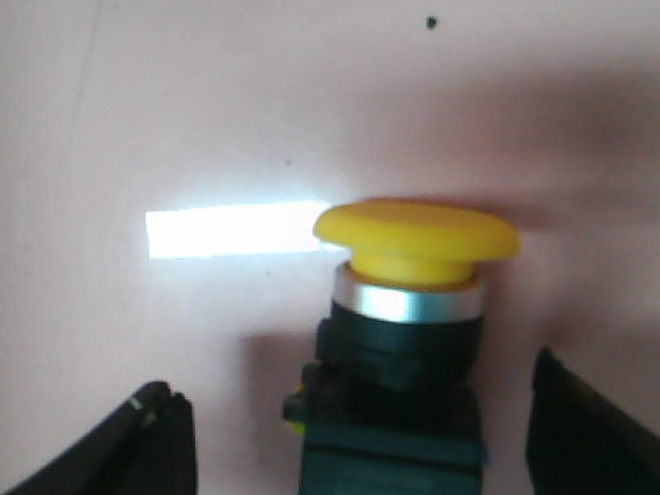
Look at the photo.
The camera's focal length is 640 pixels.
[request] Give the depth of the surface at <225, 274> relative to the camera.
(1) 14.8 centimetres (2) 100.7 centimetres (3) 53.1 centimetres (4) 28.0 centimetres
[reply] 1
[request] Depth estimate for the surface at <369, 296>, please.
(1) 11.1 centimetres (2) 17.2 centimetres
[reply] 1
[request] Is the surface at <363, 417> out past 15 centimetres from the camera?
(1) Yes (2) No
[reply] 2
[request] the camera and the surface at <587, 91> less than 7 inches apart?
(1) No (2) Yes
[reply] 2
